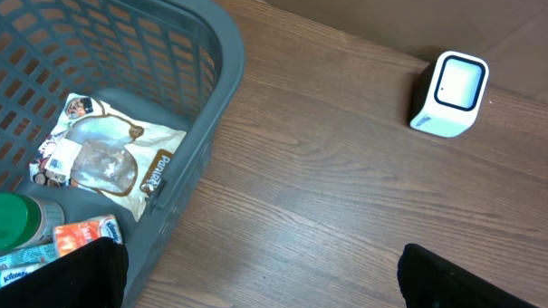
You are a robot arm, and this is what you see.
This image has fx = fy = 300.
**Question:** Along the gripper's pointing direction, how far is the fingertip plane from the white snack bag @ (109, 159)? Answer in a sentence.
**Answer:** The forward distance from the fingertips along the gripper's pointing direction to the white snack bag @ (109, 159) is 308 mm.

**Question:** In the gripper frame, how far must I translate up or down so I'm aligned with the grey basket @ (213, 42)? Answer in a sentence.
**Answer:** The TCP, moving up or down in the gripper frame to center on the grey basket @ (213, 42), needs to go 45 mm up.

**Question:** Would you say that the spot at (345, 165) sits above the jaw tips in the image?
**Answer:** Yes.

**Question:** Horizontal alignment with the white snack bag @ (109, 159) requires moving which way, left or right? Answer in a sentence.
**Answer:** With respect to the fingers, the white snack bag @ (109, 159) is located on the left.

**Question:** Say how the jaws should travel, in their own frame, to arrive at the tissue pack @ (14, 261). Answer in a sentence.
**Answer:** The gripper-frame move from the fingertips to the tissue pack @ (14, 261) is 323 mm to the left, 227 mm down and 209 mm forward.

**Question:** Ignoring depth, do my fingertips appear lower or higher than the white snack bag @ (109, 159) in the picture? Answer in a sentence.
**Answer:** In the picture, the fingertips appear lower than the white snack bag @ (109, 159).

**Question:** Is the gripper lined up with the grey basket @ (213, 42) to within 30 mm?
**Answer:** No

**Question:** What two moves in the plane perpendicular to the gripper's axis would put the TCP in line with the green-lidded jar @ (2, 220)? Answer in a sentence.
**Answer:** In the gripper's own frame, pointing the fingers straight at the green-lidded jar @ (2, 220) calls for a shift of 305 mm to the left and 154 mm down.

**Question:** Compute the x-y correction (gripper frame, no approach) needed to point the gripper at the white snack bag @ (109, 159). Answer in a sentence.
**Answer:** In the gripper frame, pointing the fingers straight at the white snack bag @ (109, 159) calls for a shift of 219 mm to the left and 128 mm down.

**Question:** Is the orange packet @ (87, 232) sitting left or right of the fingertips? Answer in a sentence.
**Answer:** Relative to my fingers, the orange packet @ (87, 232) is on my left.

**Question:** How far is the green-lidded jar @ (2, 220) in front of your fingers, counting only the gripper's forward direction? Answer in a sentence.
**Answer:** For the fingertips to be even with the green-lidded jar @ (2, 220), the arm must advance 203 mm.

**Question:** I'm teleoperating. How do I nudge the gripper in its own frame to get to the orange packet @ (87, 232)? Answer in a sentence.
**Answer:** Using the gripper's own axes, the move from the fingertips to the orange packet @ (87, 232) is 228 mm to the left, 195 mm down and 229 mm forward.

